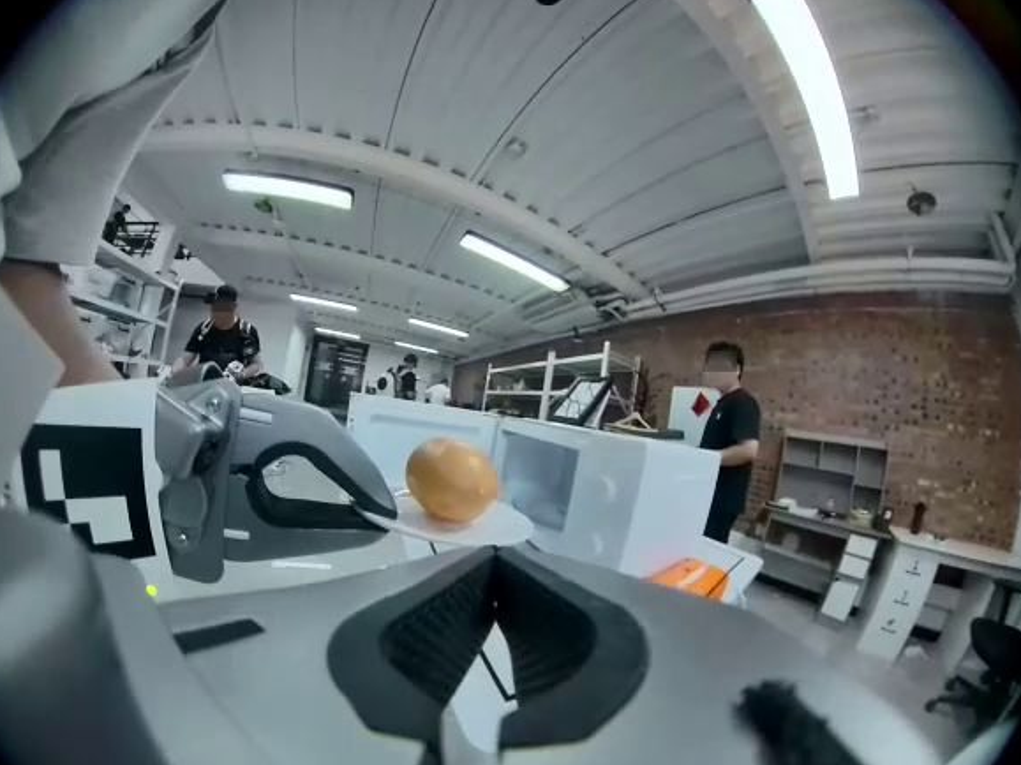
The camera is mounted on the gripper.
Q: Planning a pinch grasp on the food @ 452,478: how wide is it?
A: My estimate is 5.4 centimeters.
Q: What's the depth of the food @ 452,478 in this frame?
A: I'd say 16.5 centimeters.
